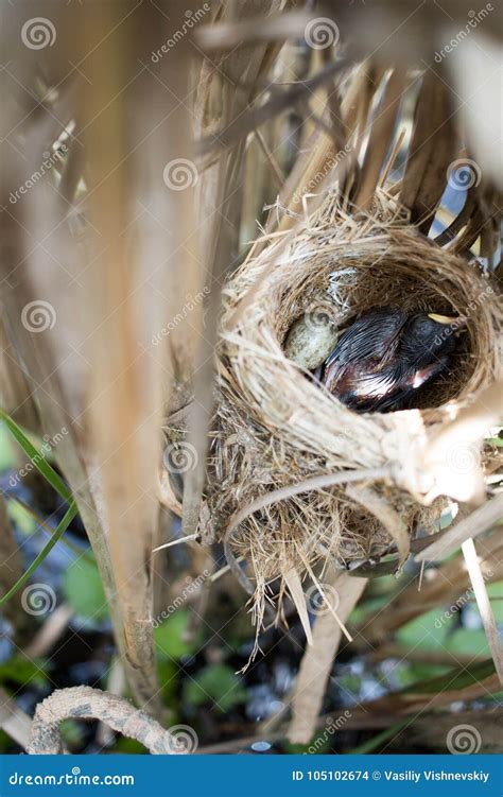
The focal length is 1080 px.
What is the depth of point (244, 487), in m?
0.33
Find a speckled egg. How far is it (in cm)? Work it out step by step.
Pixel: (311, 340)
Endpoints: (295, 363), (327, 315)
Span in pixels = √((327 - 295)² + (363 - 315)²) = 58 px
Physical span ≈ 2.0 cm
Distance from the camera = focal length × physical span / span in pixels = 1080 × 2.0 / 58 = 37.2 cm
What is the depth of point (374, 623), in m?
0.39
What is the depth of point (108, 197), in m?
0.25
